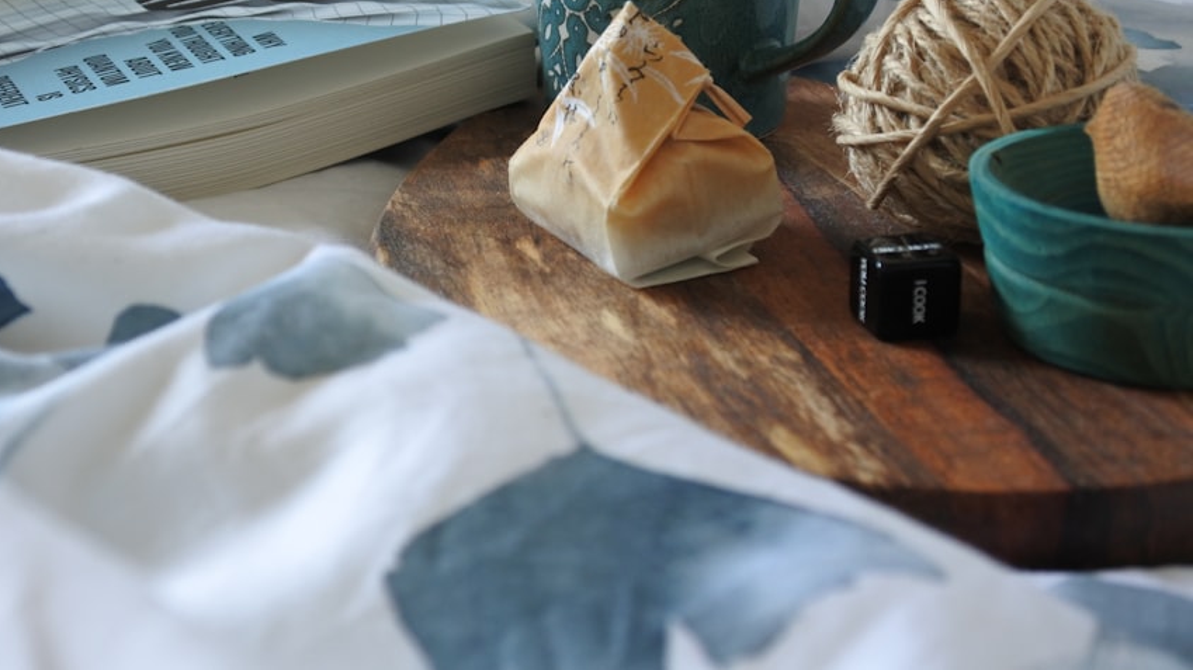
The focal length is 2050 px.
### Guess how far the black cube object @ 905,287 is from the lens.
47.8 centimetres

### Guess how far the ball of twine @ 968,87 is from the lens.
51.0 centimetres

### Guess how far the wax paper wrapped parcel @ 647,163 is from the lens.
52.2 centimetres

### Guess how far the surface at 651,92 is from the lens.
53.3 centimetres

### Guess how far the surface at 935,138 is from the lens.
51.9 centimetres

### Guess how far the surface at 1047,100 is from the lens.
50.9 centimetres

